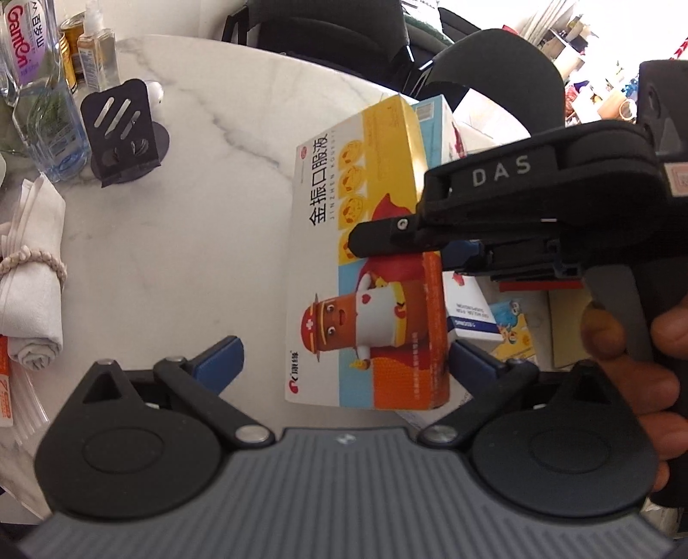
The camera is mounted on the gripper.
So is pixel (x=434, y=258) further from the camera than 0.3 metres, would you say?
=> no
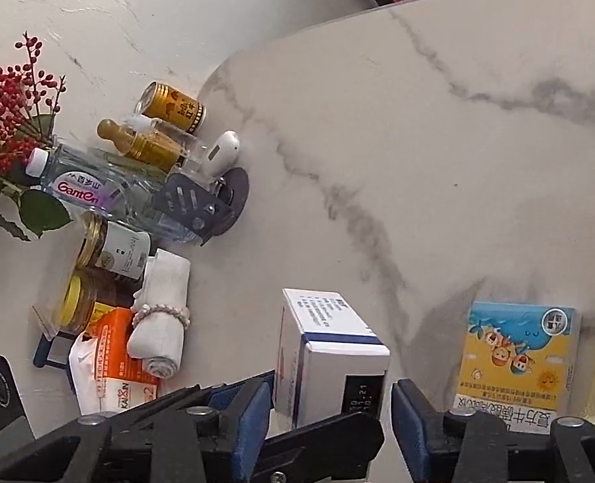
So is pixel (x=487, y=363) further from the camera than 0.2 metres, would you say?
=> yes
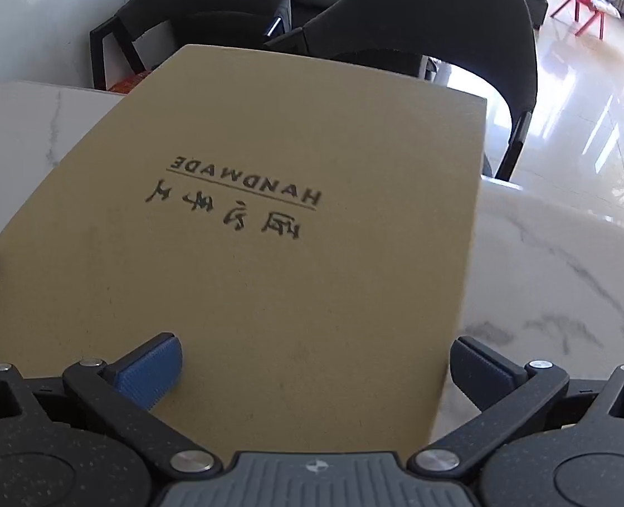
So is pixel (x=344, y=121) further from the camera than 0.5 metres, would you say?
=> no
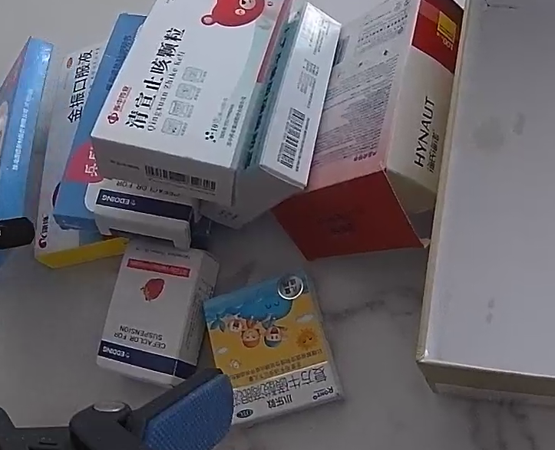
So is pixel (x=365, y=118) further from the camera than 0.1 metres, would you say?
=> yes
